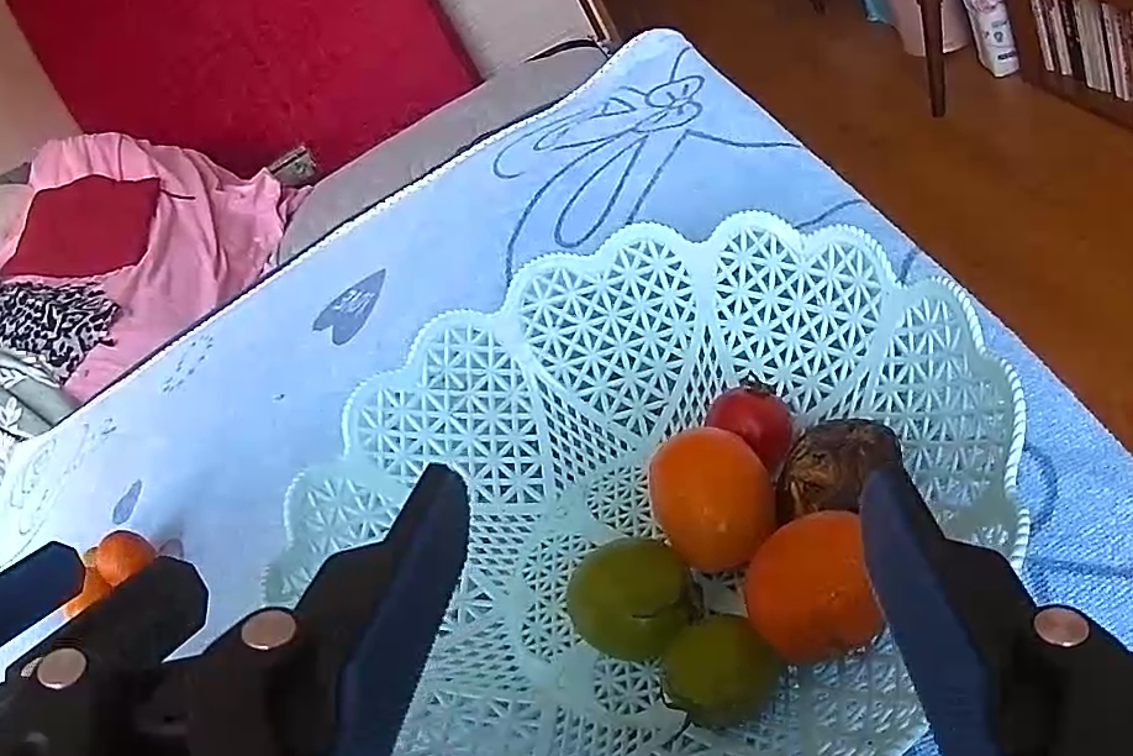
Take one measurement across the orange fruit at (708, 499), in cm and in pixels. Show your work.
Physical size ~ 3.3 cm
Edge pixels: (659, 522), (768, 473)
Size in the image = sqrt((768 - 659)**2 + (522 - 473)**2) = 120 px
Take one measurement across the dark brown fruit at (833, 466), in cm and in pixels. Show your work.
Physical size ~ 3.3 cm
Edge pixels: (778, 475), (900, 457)
Size in the image = sqrt((900 - 778)**2 + (475 - 457)**2) = 123 px
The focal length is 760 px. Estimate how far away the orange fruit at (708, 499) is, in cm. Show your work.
Depth = focal length * physical size / size in the image = 760 * 3.3 / 120 = 20.9 cm
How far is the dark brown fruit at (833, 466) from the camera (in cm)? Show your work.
Depth = focal length * physical size / size in the image = 760 * 3.3 / 123 = 20.4 cm
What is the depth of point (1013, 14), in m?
1.661
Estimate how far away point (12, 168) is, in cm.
201.6
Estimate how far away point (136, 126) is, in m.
2.792
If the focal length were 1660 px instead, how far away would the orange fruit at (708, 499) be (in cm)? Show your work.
Depth = focal length * physical size / size in the image = 1660 * 3.3 / 120 = 45.6 cm
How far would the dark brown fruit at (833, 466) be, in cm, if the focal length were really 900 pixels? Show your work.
Depth = focal length * physical size / size in the image = 900 * 3.3 / 123 = 24.1 cm
